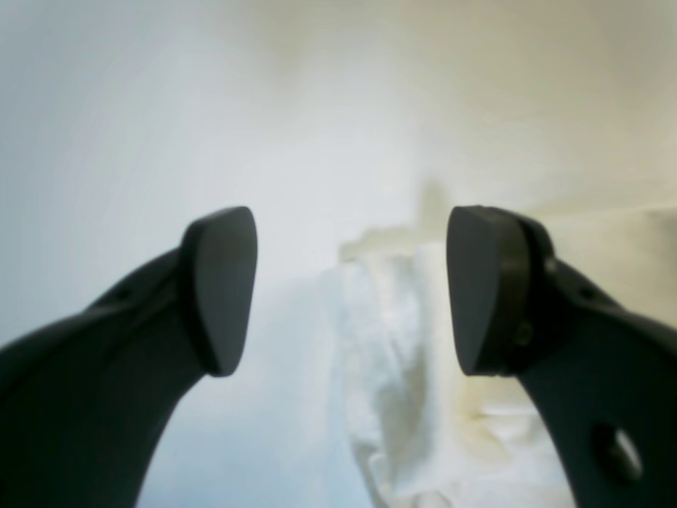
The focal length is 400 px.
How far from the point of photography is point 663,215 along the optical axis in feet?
0.505

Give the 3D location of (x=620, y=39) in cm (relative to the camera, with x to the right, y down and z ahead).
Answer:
(11.8, -8.9, 15.7)

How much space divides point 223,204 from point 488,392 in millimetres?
157

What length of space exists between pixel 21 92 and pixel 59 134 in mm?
41

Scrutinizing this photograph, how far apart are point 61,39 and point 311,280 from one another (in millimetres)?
206

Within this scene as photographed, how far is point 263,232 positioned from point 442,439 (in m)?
0.130

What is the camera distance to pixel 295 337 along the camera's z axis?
19.8 centimetres

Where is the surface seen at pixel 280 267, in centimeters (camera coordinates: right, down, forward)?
(-2.9, 0.7, 20.0)

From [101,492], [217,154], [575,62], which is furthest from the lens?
[217,154]

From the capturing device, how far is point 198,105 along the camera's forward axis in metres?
0.211

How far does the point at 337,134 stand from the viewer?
191 millimetres

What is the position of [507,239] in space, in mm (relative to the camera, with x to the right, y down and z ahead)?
(35, -3, 79)

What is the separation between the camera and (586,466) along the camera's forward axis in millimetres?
70

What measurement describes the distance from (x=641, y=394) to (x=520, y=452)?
0.131 m

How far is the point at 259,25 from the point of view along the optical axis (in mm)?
199

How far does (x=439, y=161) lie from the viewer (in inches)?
7.02

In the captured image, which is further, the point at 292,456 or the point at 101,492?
the point at 292,456

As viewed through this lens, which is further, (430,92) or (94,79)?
(94,79)

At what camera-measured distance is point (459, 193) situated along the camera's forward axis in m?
0.176

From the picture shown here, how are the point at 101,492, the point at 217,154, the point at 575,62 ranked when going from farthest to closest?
the point at 217,154
the point at 575,62
the point at 101,492

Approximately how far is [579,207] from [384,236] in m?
0.086

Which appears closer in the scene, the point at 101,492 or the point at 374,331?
the point at 101,492

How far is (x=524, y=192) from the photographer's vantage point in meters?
0.169
